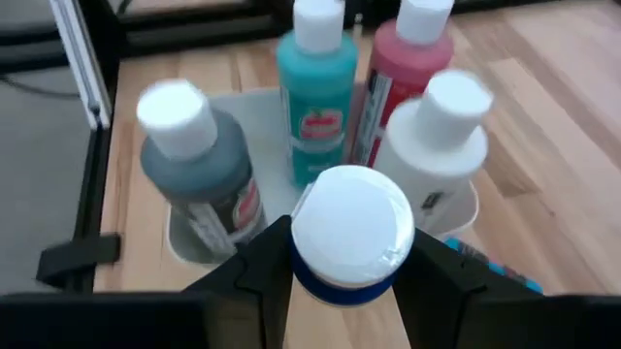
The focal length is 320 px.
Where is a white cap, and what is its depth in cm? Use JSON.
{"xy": [351, 233], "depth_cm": 6.8}
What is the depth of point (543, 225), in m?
0.281
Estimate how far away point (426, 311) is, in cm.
7.5
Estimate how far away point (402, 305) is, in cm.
8.9
